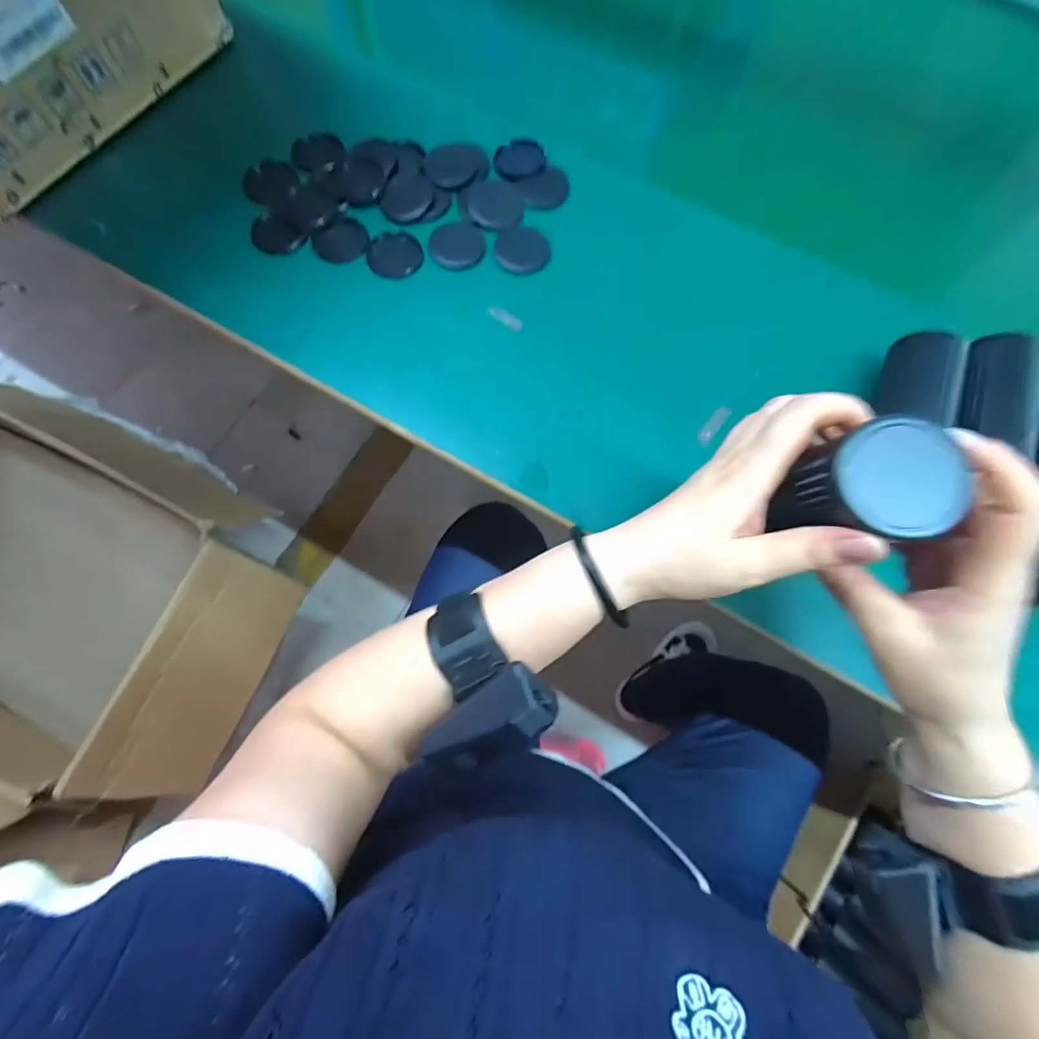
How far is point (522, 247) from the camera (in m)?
0.468
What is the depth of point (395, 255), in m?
0.466
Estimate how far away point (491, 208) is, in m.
0.481
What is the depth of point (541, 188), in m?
0.484
